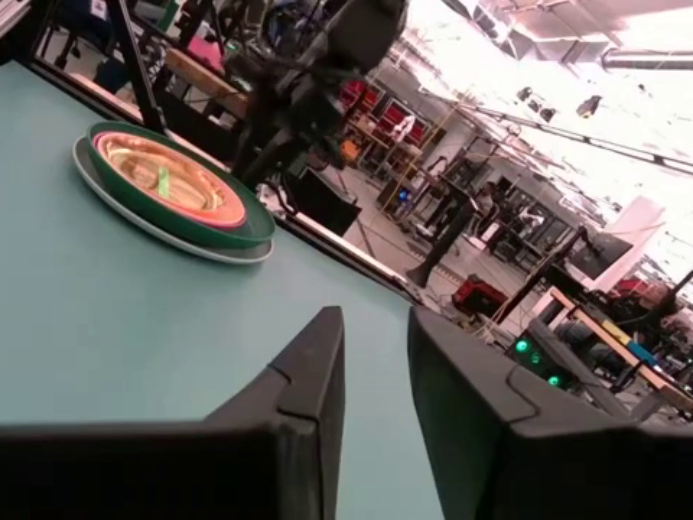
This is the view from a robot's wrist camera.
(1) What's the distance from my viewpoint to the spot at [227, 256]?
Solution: around 523 millimetres
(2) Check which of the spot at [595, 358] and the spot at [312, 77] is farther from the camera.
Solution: the spot at [595, 358]
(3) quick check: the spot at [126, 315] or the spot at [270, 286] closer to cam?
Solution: the spot at [126, 315]
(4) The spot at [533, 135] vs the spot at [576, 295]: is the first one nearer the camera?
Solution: no
